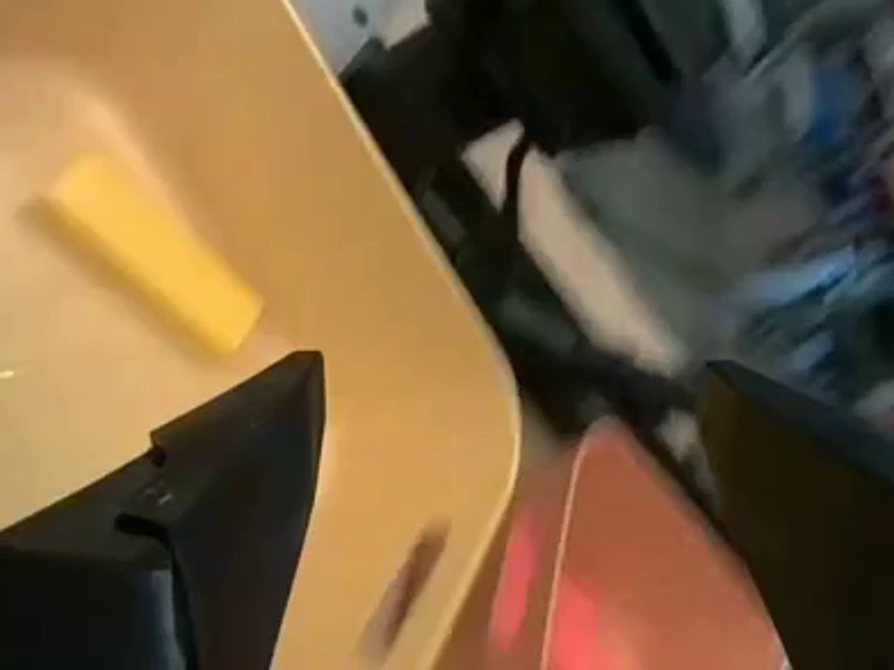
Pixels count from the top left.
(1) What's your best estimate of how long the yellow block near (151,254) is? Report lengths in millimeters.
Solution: 76 mm.
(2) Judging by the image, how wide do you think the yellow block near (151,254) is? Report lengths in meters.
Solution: 0.025 m.
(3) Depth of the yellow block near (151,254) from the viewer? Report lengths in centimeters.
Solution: 23.4 cm.
